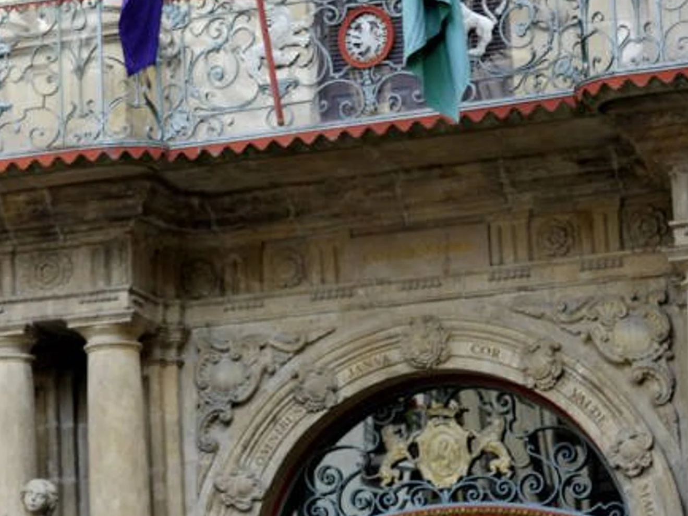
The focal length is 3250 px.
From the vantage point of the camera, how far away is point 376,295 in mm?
18897

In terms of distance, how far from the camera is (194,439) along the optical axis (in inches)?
748

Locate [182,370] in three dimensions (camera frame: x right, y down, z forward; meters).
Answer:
(-0.95, 0.66, 19.08)

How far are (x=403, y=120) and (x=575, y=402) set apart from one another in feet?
6.43

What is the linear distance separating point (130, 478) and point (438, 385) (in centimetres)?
191

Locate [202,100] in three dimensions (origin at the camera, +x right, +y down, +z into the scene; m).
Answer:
(-0.80, -0.89, 18.39)

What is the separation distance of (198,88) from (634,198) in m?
2.54

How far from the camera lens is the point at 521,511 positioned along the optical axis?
1852 centimetres

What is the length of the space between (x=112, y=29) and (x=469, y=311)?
2.61 metres

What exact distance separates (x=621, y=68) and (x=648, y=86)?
0.20 metres

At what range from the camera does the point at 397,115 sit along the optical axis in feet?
58.3

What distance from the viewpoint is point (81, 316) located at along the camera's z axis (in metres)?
18.6

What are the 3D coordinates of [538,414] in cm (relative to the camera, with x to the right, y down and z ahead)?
(112, 90, 1873)

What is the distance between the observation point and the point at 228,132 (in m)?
18.3

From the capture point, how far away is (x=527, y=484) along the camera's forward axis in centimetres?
1862

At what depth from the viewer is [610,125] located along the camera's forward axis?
1776 centimetres

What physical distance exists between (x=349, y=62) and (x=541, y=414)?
2.33 m

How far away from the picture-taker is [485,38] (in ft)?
58.9
